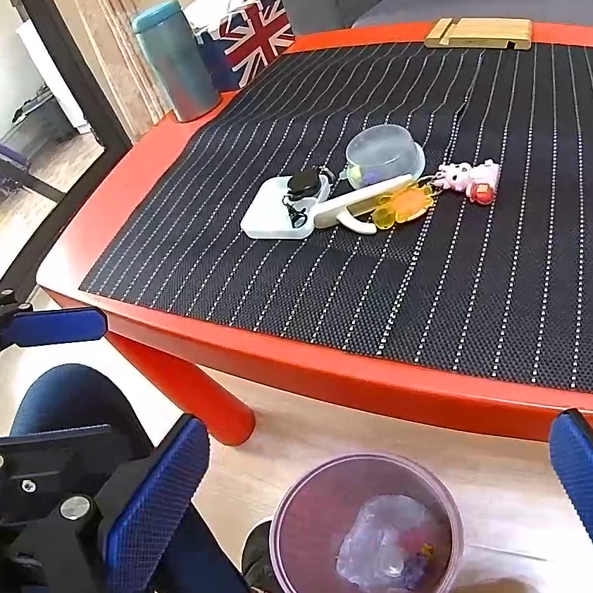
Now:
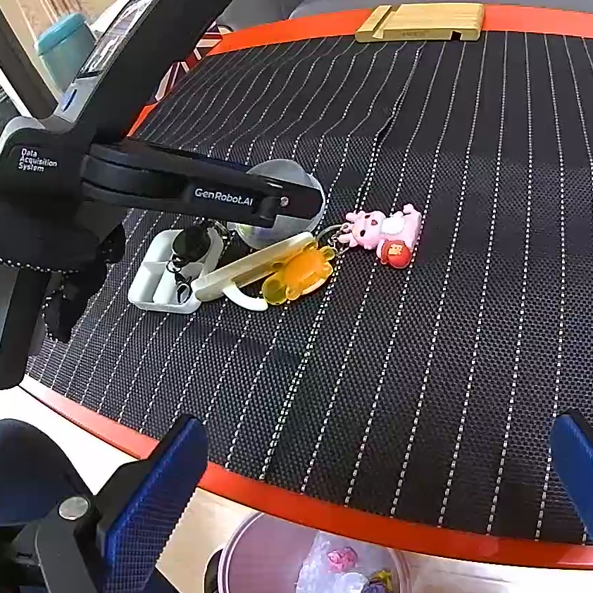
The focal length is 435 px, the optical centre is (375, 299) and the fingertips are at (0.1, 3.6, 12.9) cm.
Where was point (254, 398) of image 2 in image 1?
[367, 297]
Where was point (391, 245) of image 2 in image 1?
[478, 186]
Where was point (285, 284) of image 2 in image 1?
[394, 211]
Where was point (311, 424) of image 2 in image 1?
[418, 316]
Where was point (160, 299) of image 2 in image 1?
[274, 228]
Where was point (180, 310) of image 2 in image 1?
[293, 236]
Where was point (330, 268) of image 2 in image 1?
[430, 201]
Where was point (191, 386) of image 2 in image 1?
[307, 291]
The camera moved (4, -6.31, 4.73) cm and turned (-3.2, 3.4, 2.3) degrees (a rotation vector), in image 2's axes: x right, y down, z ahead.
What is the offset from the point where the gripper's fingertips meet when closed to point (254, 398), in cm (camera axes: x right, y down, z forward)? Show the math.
Match in image 1: (367, 297)
Lens distortion: small
Without the rotation = (367, 297) rotated by (3.2, -3.4, -2.3) degrees = (341, 273)
Shift in y = 273 - 398 = -125 px
Pixels from centre = 273 - 299 = -26 px
Depth = (focal length × move down - pixels from centre × move ahead) / shift = (435 × (-6.31) - (-26) × 4.73) / (-125) = (-2744.85 - (-122.98)) / (-125) = -2621.87 / (-125) = 21.0 cm
Right of the camera ≈ -6.1 cm
Down from the camera ≈ 5.0 cm
Offset = (right, down, depth) - fingertips = (-6.1, 5.0, 21.0) - (0.1, 3.6, 12.9) = (-6.2, 1.4, 8.1) cm
Would the fingertips close on that exact spot? no
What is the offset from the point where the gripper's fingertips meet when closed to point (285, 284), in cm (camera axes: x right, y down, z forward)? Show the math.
Match in image 1: (394, 211)
Lens distortion: small
Without the rotation = (394, 211) rotated by (3.2, -3.4, -2.3) degrees = (364, 185)
Shift in y = 185 - 284 = -99 px
Pixels from centre = 185 - 299 = -114 px
Depth = (focal length × move down - pixels from centre × move ahead) / shift = (435 × (-6.31) - (-114) × 4.73) / (-99) = (-2744.85 - (-539.22)) / (-99) = -2205.63 / (-99) = 22.3 cm
Right of the camera = (x - centre x) × depth / focal length = (285 - 375) × 22.3 / 435 = -4.6 cm
Down from the camera = (y - centre y) × depth / focal length = (284 - 299) × 22.3 / 435 = -0.8 cm
Offset = (right, down, depth) - fingertips = (-4.6, -0.8, 22.3) - (0.1, 3.6, 12.9) = (-4.7, -4.4, 9.4) cm
Would the fingertips close on that exact spot? no
